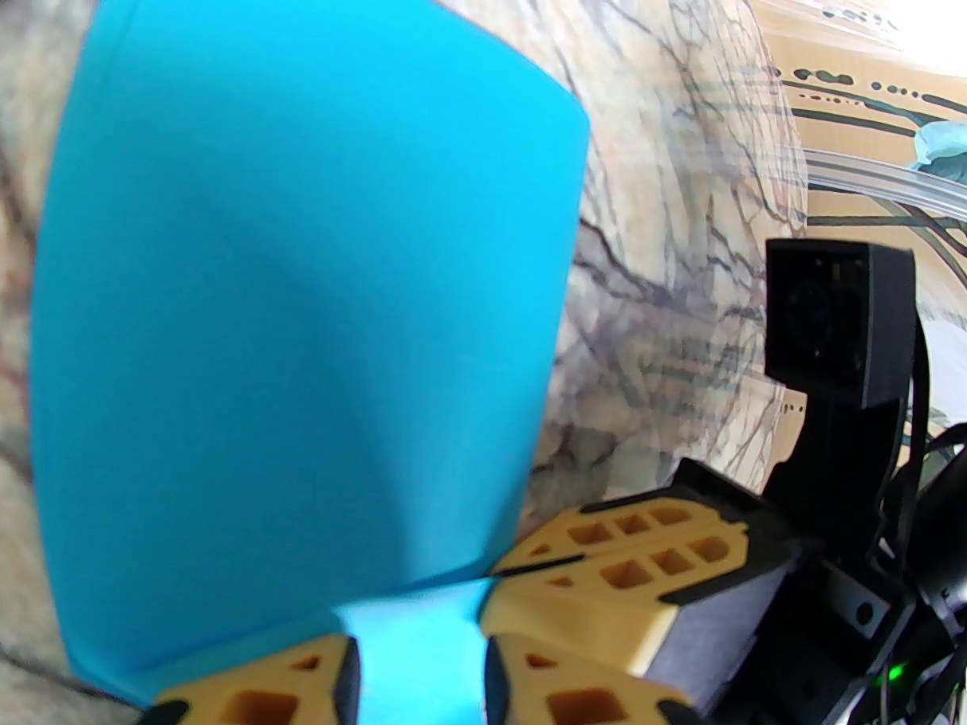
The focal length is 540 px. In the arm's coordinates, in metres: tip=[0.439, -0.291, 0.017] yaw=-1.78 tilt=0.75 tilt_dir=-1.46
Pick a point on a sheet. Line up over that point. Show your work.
Sheet: at (296, 319)
Where the gripper would land: (380, 627)
Error right in the image ≈ -0.014 m
Error up in the image ≈ 0.059 m
Image right, in the arm's axes = (cos(yaw), sin(yaw)) = (cos(-1.78), sin(-1.78)) = (-0.208, -0.978)
Image up, in the arm's axes = (-sin(yaw), cos(yaw)) = (0.978, -0.208)
Move = error right * image right + error up * image up = -0.014 * (-0.208, -0.978) + 0.059 * (0.978, -0.208) = (0.061, 0.001) m
New position = tip + move = (0.439, -0.291) + (0.061, 0.001) = (0.500, -0.290) m
Length of the move = sqrt(0.061^2 + 0.001^2) = 0.061 m
Lined up already (within 0.02 m)? 0.061 >= 0.02, so no
